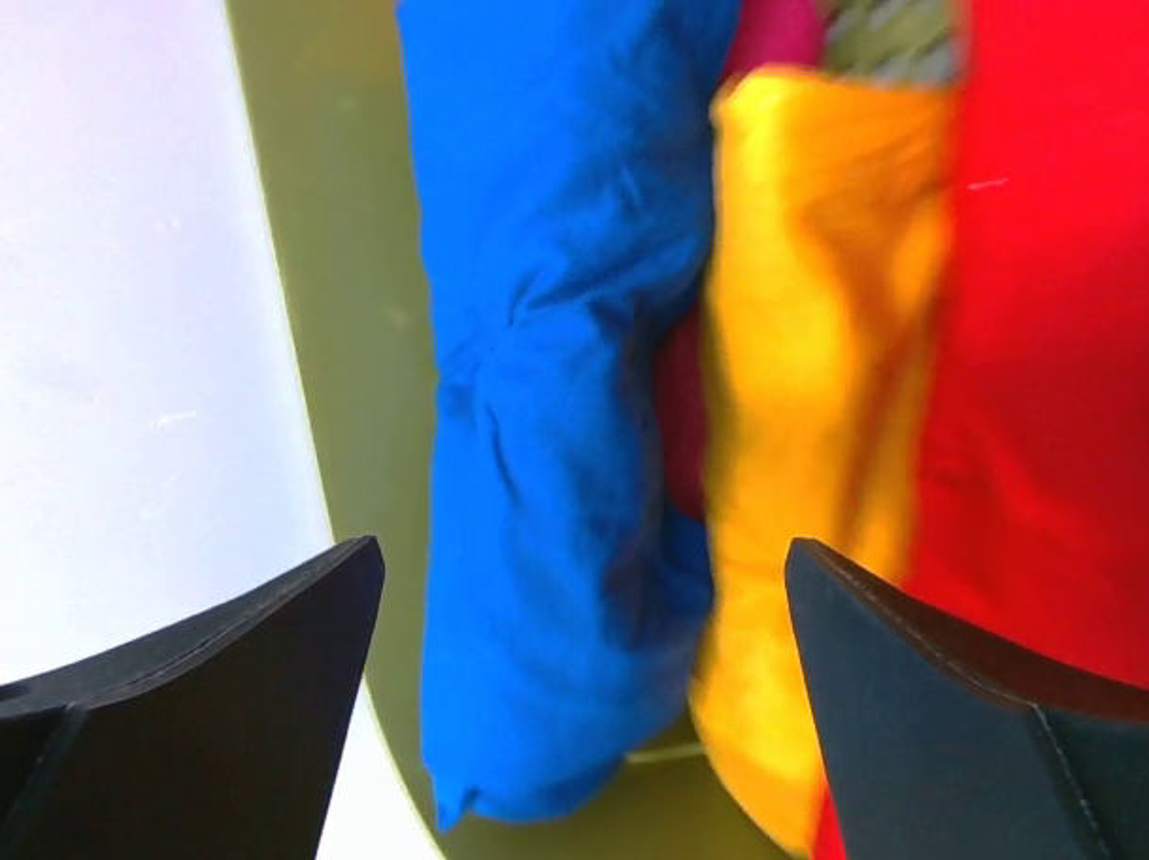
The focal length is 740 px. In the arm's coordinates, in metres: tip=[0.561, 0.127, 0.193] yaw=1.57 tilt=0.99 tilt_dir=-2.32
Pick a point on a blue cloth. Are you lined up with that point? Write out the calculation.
Blue cloth: at (563, 136)
Spot straight below the gripper: (787, 482)
Error right in the image ≈ -0.048 m
Error up in the image ≈ 0.087 m
Image right, in the arm's axes = (cos(yaw), sin(yaw)) = (cos(1.57), sin(1.57)) = (0.001, 1.000)
Image up, in the arm's axes = (-sin(yaw), cos(yaw)) = (-1.000, 0.001)
Move = error right * image right + error up * image up = -0.048 * (0.001, 1.000) + 0.087 * (-1.000, 0.001) = (-0.087, -0.048) m
Goal = tip + move = (0.561, 0.127) + (-0.087, -0.048) = (0.474, 0.079) m
Distance to move = sqrt((-0.087)^2 + (-0.048)^2) = 0.099 m
Lined up (within 0.02 m)? 0.099 >= 0.02, so no
